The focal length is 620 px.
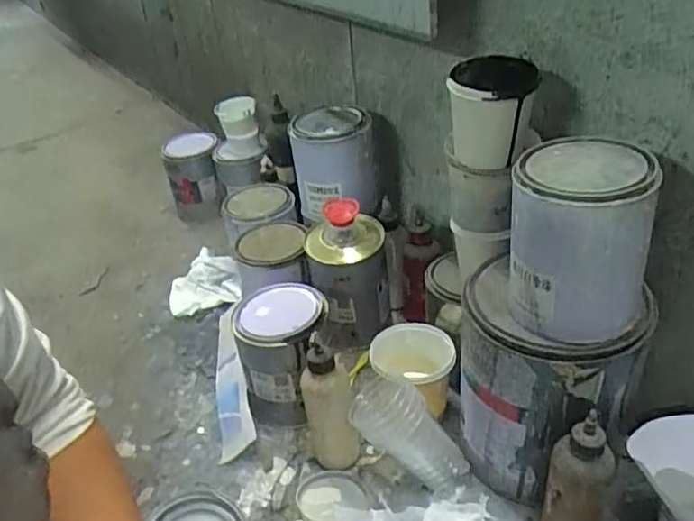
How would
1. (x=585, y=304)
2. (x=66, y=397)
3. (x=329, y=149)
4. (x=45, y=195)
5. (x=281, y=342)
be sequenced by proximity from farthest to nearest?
(x=45, y=195), (x=329, y=149), (x=281, y=342), (x=585, y=304), (x=66, y=397)

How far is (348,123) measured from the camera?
0.778 metres

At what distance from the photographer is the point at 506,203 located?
22.62 inches

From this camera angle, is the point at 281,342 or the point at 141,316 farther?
the point at 141,316

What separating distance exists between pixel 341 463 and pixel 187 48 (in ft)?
3.252

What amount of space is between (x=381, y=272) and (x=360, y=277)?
3.0cm

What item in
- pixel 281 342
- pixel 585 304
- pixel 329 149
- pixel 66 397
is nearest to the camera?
pixel 66 397

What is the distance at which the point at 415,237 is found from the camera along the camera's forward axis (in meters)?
0.801

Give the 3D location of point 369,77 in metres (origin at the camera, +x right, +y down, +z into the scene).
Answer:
(0.031, -0.249, 0.845)

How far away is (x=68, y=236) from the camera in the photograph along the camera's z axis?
1.207 meters

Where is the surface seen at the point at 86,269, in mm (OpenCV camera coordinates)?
(-456, 17, 1087)

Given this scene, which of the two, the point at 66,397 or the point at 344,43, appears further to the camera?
the point at 344,43

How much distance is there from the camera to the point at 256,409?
734 millimetres

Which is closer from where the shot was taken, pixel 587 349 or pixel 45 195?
pixel 587 349

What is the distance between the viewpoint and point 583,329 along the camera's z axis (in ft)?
1.647

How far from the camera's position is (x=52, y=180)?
1.383 m

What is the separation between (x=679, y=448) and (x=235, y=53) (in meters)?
0.953

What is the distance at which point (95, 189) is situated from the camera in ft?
4.340

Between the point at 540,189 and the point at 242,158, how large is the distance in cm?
65.6

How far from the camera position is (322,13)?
831 millimetres

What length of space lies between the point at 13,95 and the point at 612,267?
1607 mm

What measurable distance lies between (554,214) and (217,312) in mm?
573

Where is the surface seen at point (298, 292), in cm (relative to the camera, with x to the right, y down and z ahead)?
(-5.5, 3.7, 70.8)
